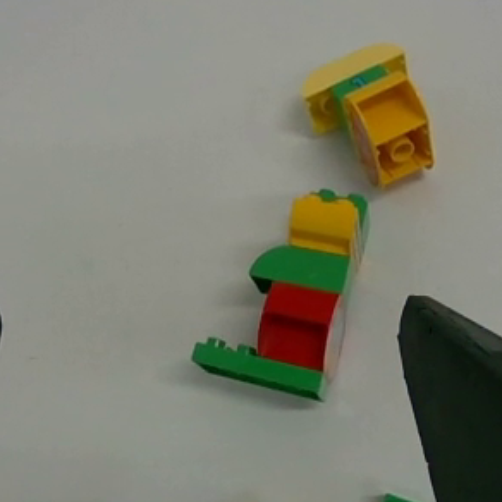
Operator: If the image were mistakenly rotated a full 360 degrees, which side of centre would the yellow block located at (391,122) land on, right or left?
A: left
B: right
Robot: B
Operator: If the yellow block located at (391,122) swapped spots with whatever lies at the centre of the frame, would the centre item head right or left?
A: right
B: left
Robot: A
